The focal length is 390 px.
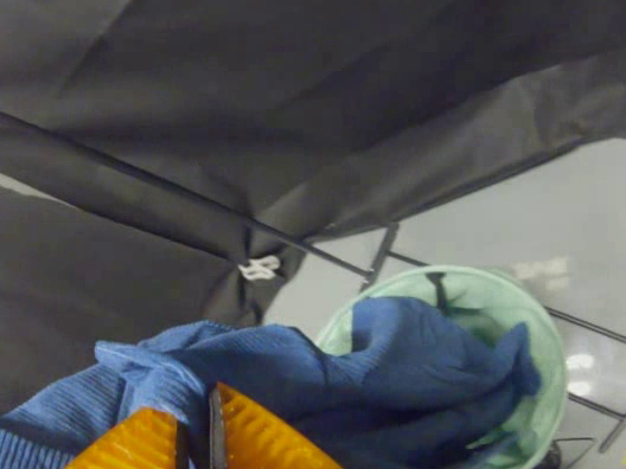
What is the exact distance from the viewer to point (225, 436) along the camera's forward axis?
0.325 ft

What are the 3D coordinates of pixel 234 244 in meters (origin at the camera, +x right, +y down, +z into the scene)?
(-0.225, 0.033, 1.071)

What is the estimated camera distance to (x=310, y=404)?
157 millimetres

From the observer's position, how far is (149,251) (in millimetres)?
907

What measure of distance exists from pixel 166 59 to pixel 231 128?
0.676 ft

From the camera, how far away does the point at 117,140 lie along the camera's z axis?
595mm

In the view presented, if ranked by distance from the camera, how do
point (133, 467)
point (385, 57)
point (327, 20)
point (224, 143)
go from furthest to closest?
point (224, 143) → point (385, 57) → point (327, 20) → point (133, 467)

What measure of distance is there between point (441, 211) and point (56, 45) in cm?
89.6

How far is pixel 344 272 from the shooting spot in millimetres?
1059

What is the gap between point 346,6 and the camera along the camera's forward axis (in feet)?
1.560

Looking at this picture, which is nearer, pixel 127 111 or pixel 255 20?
pixel 255 20

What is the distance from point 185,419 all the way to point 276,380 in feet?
0.157

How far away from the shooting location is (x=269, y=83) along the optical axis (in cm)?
59.4

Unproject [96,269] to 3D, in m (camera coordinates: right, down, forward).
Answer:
(-0.537, 0.102, 0.833)

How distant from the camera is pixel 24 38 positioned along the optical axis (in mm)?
353

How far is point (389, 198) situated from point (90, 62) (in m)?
0.745

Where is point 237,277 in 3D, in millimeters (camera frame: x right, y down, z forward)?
(-219, 146, 1096)

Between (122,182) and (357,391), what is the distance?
0.804m

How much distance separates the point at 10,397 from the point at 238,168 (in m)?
0.935

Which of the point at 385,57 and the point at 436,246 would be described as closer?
the point at 385,57

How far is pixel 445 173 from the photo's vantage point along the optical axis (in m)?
0.865

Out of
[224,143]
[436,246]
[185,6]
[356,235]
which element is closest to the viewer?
[185,6]
